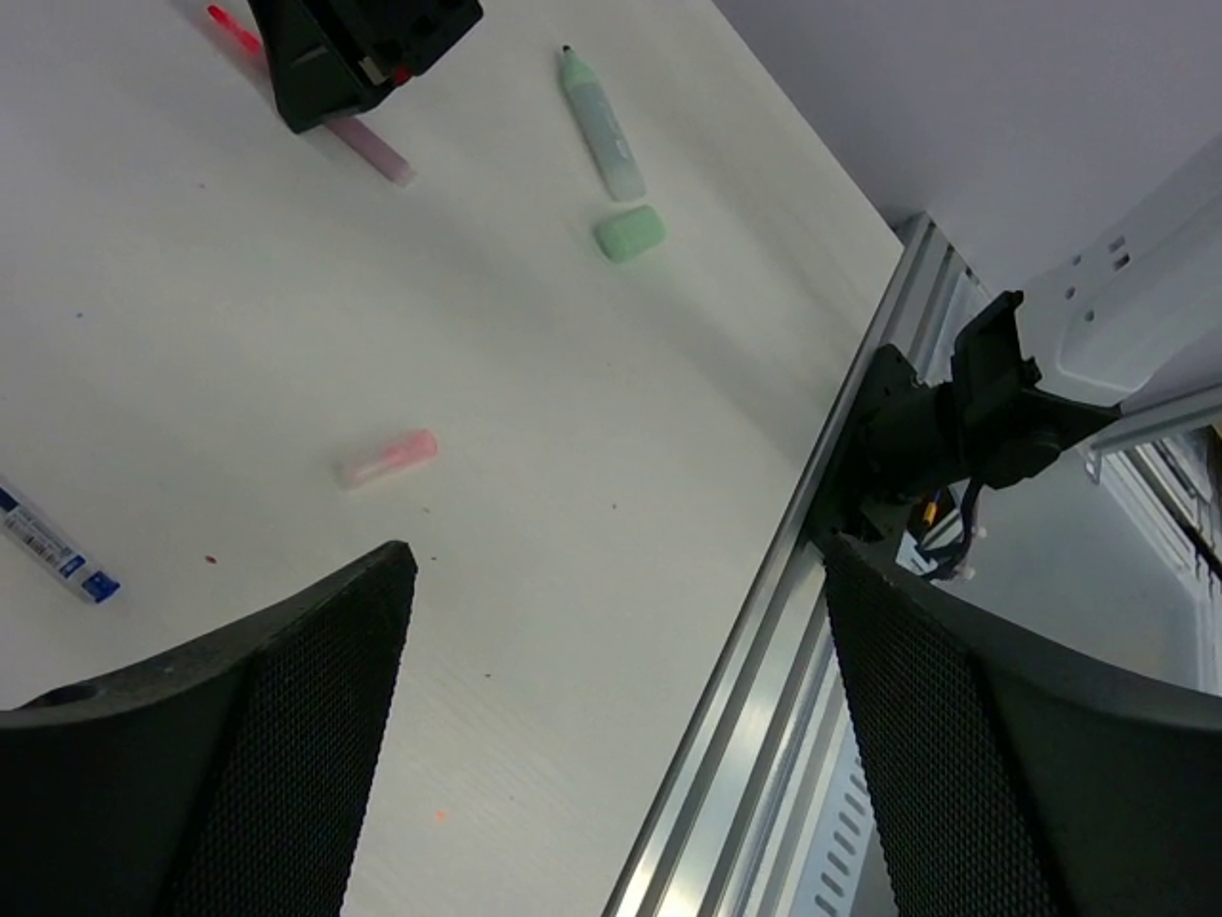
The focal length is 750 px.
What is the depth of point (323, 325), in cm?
31.0
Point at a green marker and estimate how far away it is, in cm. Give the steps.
Location: (587, 100)
Endpoints: (563, 47), (633, 198)
Size in pixels = √((633 - 563)² + (198 - 47)²) = 166 px
True size ≈ 10.3 cm
Depth = focal length × true size / size in pixels = 750 × 10.3 / 166 = 46.5 cm
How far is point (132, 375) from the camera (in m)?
0.261
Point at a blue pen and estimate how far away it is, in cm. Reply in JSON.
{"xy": [27, 526], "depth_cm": 22.7}
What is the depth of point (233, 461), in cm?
27.3
